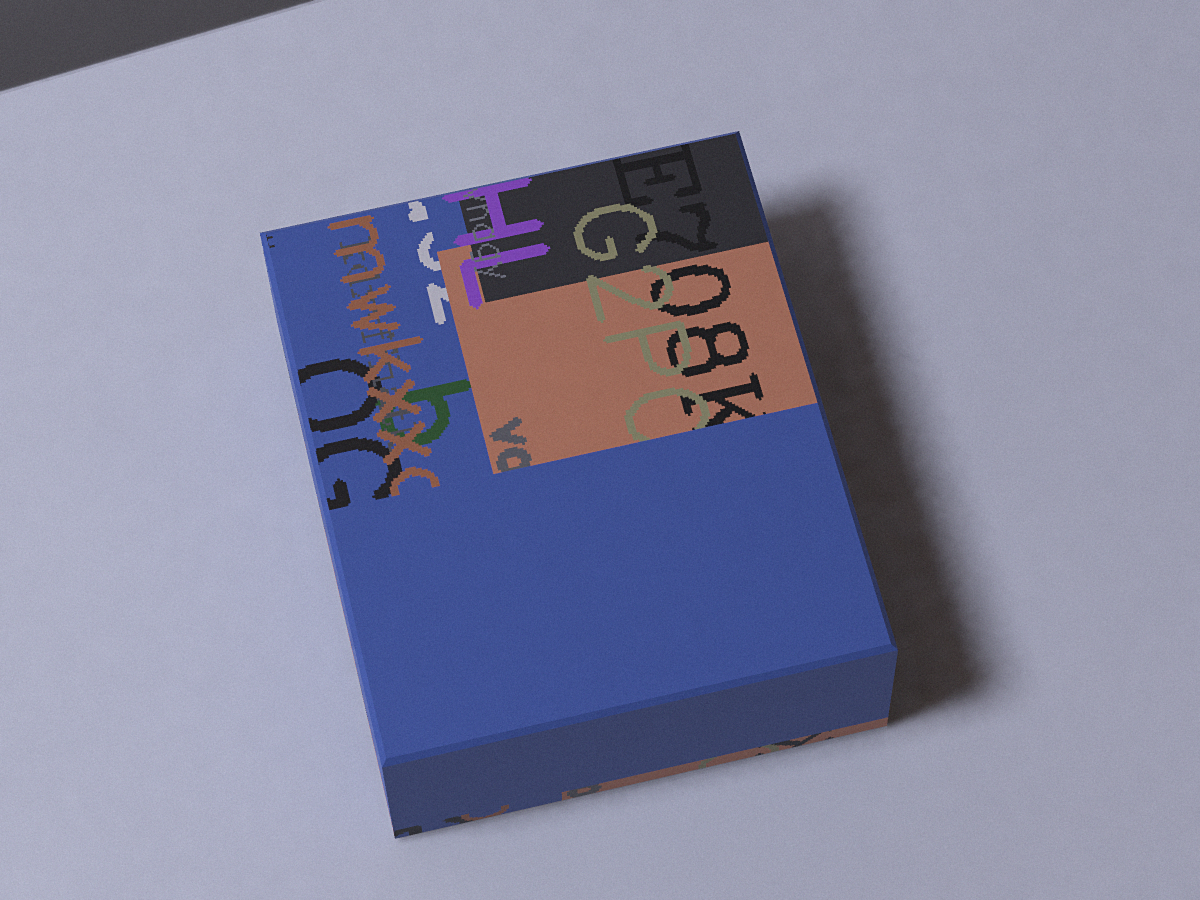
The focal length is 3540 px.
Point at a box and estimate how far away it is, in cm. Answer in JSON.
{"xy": [576, 484], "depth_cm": 48.9}
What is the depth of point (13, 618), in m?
0.512
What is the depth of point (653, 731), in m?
0.482
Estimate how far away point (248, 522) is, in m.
0.518
